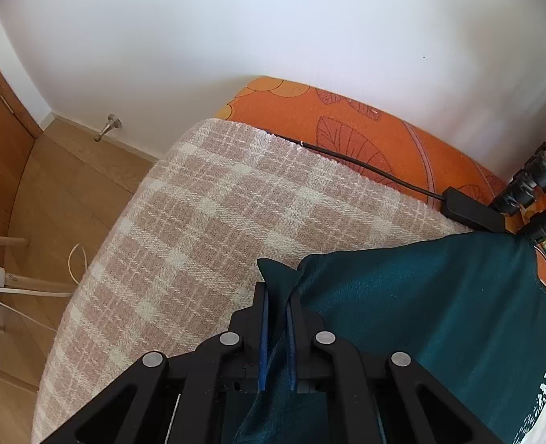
| which nearer the orange patterned cover near (350, 127) or the spot at pixel (122, 198) | The orange patterned cover near (350, 127). |
| range to the spot at pixel (379, 366) | 0.066 m. |
| farther object (the spot at pixel (135, 89) | the teal shirt near (430, 295)) | The spot at pixel (135, 89). |
| the blanket near (198, 231) depth (from camera) | 0.128 m. |
